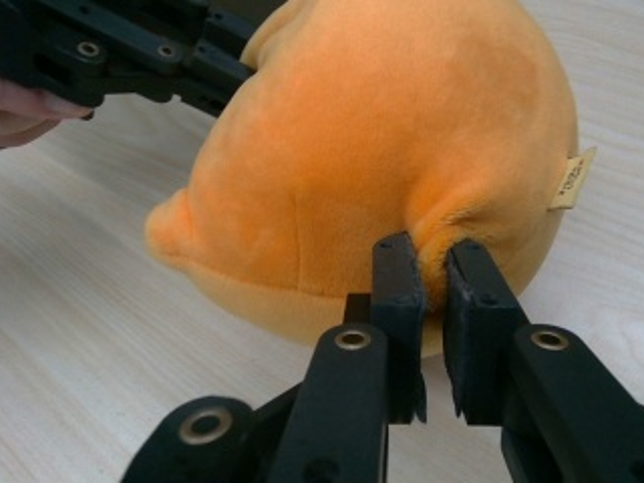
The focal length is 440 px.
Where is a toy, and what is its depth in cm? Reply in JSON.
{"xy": [395, 129], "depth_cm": 9.6}
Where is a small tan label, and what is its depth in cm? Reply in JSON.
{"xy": [564, 200], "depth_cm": 10.9}
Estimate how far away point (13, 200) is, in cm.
26.4
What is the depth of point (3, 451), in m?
0.182
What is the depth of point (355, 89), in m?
0.113
